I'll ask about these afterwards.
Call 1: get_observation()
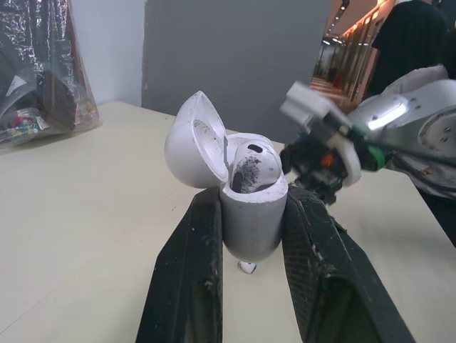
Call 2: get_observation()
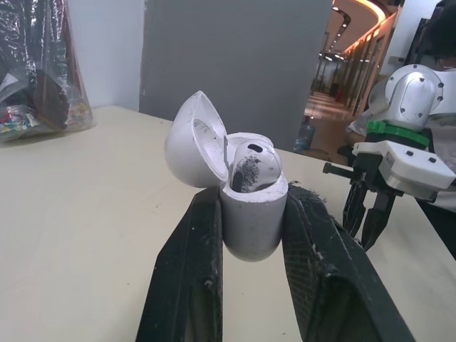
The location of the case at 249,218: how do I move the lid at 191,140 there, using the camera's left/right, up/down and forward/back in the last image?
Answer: right 1.6 centimetres, down 2.2 centimetres and forward 0.1 centimetres
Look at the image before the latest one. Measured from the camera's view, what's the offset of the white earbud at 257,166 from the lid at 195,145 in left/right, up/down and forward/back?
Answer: right 1.7 centimetres, down 0.5 centimetres and forward 0.6 centimetres
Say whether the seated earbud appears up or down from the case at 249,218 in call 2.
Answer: up
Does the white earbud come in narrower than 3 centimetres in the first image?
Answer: yes
